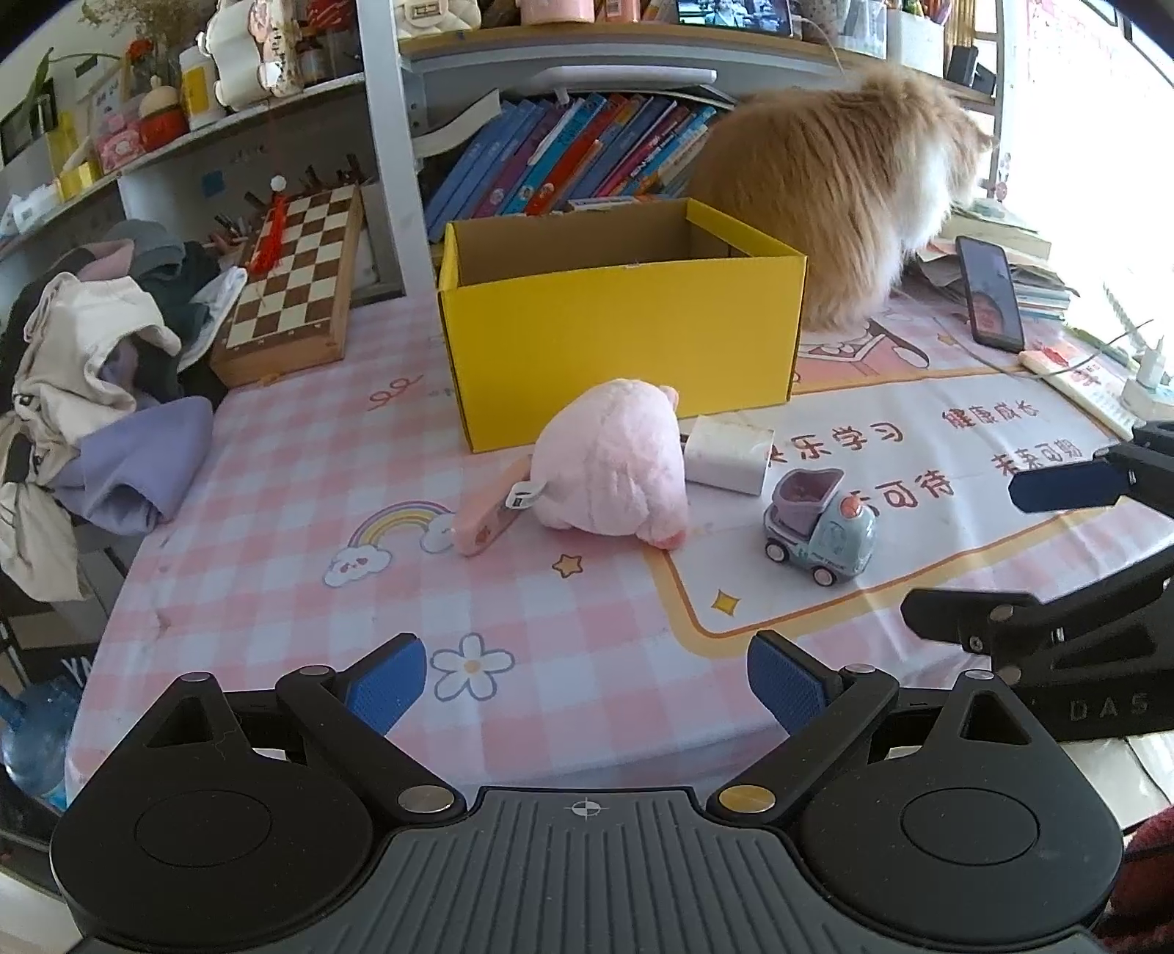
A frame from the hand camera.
In the photo, does the fluffy orange cat at pixel (853, 177) lie right or left of the chessboard at pixel (287, 323)? -> right
To reach the phone at pixel (996, 326), which is stationary, would the small blue-grey toy car at pixel (817, 525) move closer to the camera or farther from the camera? -> farther
In the picture, would the phone at pixel (996, 326) be moved right or left to get to the chessboard at pixel (287, 323)? -> left
Which way, closer to the camera or farther from it, must the fluffy orange cat at pixel (853, 177) be carried to arrive at the pink plush toy at pixel (609, 461)? -> closer
Imagine someone sliding the pink plush toy at pixel (609, 461) over to the chessboard at pixel (287, 323). Right or left, in the image? -> left
Which way does the fluffy orange cat at pixel (853, 177) have to go in the picture to reach the pink plush toy at pixel (609, 461)? Up or down? -> down
which way does the chessboard at pixel (287, 323) move in the image to get to the fluffy orange cat at pixel (853, 177), up or down? -> up
